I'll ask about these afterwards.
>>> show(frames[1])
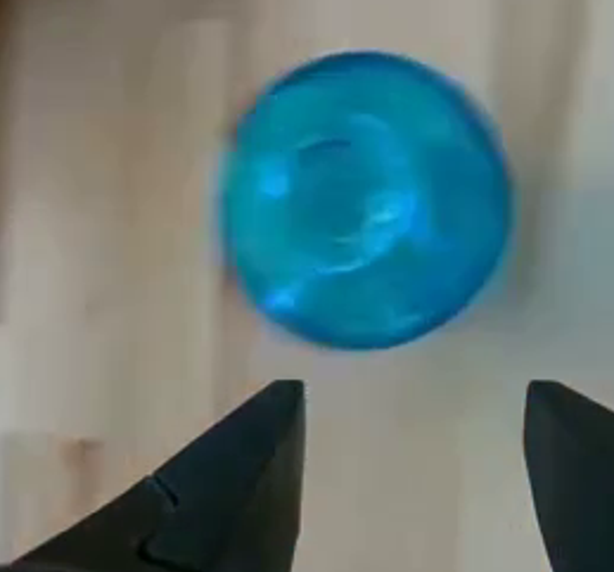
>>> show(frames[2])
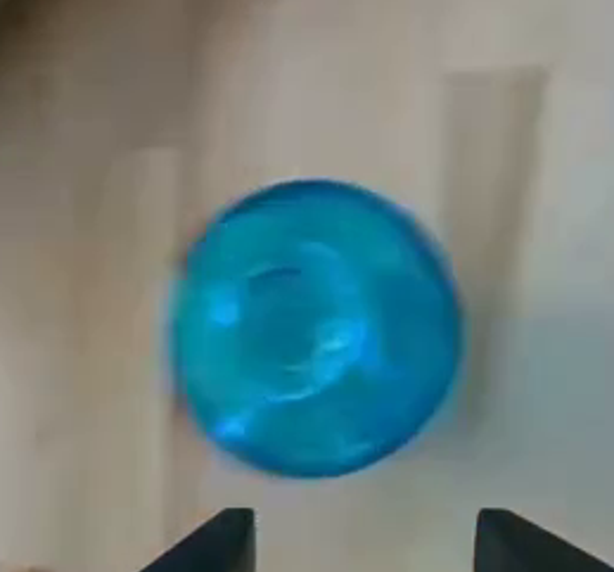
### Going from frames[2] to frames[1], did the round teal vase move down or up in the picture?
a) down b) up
b

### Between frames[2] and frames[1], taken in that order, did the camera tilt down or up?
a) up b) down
b

